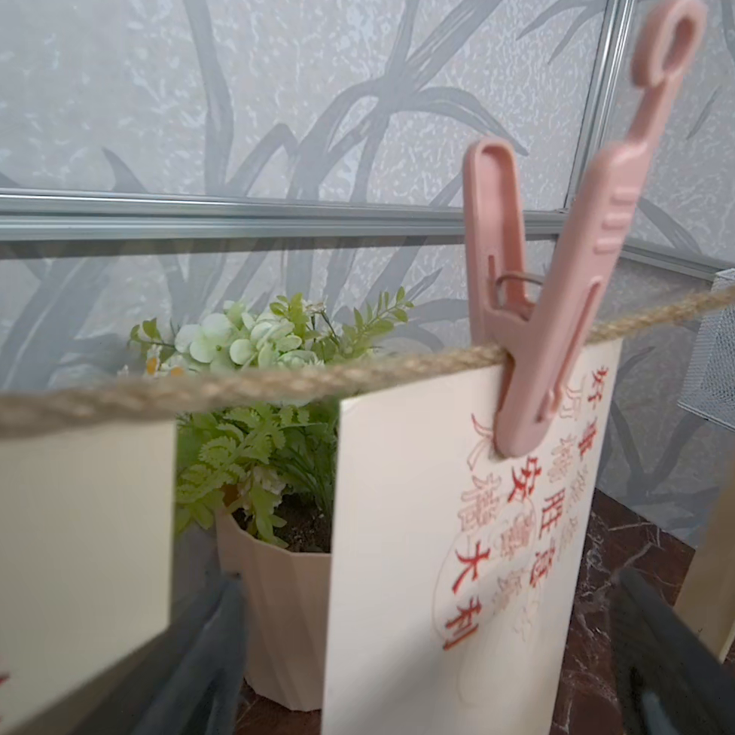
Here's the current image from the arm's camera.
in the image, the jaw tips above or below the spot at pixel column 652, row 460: below
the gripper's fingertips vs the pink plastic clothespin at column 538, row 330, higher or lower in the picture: lower
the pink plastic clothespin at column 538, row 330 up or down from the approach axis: up
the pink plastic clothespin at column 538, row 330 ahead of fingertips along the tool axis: 1.7 cm
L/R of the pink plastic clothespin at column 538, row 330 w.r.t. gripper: right
